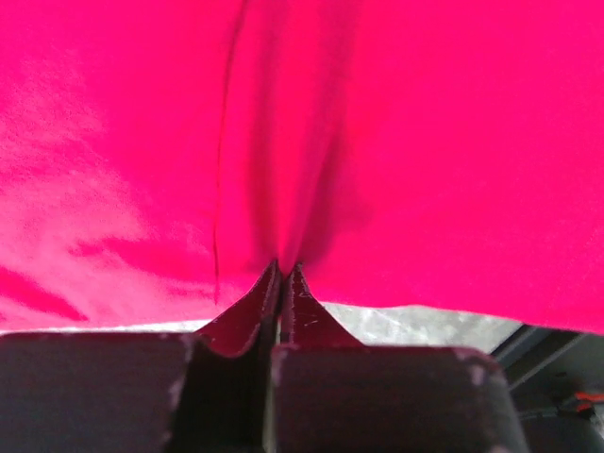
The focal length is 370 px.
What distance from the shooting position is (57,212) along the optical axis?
0.133 m

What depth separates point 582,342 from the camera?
169 mm

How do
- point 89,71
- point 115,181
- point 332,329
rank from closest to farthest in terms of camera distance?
point 332,329 < point 89,71 < point 115,181

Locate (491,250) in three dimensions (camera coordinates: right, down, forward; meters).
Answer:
(0.068, 0.008, 0.131)

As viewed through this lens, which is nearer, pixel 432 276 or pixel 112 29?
pixel 112 29

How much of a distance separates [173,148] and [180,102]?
0.015 metres

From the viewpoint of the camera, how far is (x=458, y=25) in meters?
0.093

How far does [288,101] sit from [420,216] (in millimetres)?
57

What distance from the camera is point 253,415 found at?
0.062 metres

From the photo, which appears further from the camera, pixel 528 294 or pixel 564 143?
pixel 528 294

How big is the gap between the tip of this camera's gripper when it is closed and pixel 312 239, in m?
0.023

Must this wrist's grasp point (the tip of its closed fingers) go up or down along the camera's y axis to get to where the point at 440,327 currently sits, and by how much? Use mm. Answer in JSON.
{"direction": "down", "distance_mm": 30}

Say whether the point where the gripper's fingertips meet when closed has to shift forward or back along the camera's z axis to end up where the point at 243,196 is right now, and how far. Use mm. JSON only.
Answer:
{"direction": "back", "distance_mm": 25}

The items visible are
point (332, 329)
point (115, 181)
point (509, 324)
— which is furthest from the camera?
point (509, 324)

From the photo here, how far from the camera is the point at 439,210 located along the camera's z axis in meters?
0.122

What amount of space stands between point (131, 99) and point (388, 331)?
14.8cm

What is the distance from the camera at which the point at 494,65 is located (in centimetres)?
9.8

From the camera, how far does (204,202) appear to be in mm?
128

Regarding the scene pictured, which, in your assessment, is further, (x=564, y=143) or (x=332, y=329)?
(x=564, y=143)

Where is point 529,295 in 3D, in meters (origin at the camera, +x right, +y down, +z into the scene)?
(0.091, 0.027, 0.145)

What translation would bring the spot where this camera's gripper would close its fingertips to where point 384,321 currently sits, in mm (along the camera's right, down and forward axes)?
(46, 26, 26)

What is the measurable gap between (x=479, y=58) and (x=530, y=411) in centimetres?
18.9

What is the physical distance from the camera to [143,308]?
16.0 cm

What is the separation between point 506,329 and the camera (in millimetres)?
179

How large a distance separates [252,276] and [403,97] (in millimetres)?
84

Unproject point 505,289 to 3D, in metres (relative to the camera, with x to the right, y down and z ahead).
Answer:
(0.080, 0.024, 0.143)

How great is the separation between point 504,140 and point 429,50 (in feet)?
0.121
